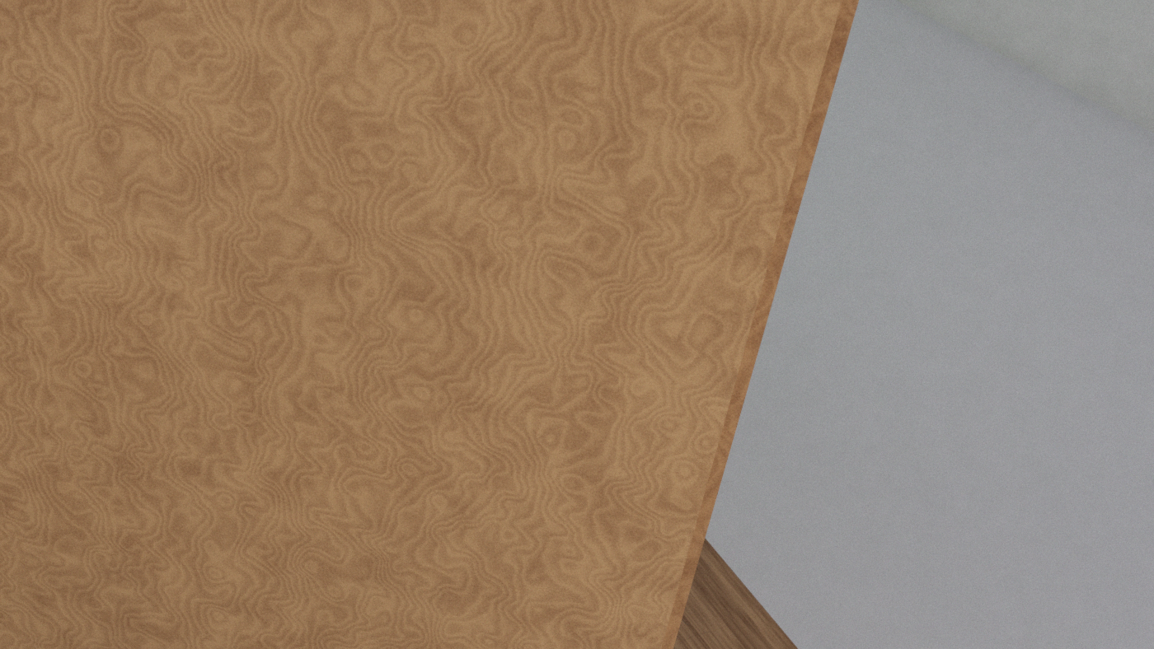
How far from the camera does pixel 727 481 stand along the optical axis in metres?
2.219

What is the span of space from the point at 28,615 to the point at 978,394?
2070 mm

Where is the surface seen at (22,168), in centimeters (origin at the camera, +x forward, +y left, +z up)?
(40.5, 13.9, 3.9)

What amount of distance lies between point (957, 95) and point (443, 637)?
9.167 ft

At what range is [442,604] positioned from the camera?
0.470 m

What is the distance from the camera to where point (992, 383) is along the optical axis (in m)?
2.462

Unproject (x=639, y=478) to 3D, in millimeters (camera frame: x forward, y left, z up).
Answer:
(420, -16, -40)

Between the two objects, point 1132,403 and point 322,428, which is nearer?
point 322,428

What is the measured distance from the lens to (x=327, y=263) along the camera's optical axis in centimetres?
40.0

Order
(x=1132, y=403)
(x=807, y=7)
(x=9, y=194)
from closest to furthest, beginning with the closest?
(x=807, y=7)
(x=9, y=194)
(x=1132, y=403)

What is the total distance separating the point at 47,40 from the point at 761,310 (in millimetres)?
180

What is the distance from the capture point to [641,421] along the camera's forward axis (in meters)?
0.408

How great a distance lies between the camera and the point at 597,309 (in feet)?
1.277

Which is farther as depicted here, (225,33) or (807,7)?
(225,33)

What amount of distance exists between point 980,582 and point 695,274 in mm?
1870

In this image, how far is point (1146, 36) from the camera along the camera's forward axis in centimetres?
304.0

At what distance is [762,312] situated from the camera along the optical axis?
15.30 inches

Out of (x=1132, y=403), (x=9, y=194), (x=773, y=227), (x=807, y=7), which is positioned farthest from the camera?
(x=1132, y=403)

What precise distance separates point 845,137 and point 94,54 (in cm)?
264.5

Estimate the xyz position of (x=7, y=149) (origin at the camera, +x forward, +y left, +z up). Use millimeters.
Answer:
(402, 142, 44)

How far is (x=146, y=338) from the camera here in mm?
431
